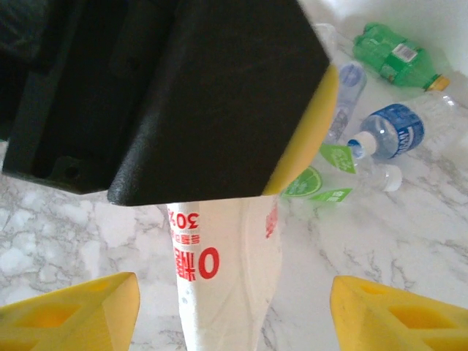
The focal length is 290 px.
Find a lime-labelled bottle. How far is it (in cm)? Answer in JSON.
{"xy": [303, 181], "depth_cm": 30.5}
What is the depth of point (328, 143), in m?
0.34
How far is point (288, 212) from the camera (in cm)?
33.9
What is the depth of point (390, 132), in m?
0.35
